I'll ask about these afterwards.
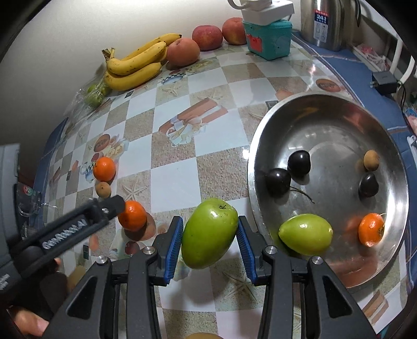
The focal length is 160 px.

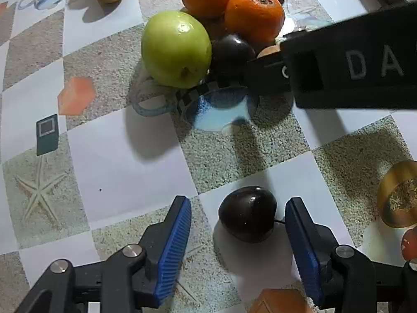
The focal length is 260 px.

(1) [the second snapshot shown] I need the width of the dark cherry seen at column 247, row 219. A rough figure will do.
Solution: 3 centimetres
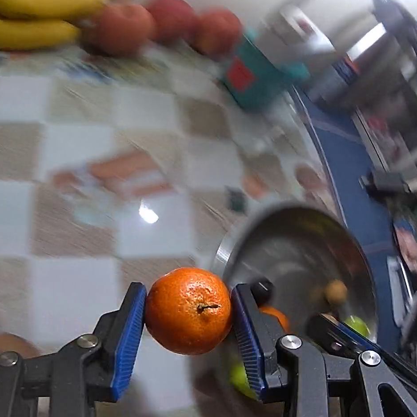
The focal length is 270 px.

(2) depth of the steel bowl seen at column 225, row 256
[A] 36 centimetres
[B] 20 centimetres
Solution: B
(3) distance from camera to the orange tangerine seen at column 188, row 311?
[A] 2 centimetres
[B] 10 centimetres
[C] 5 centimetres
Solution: B
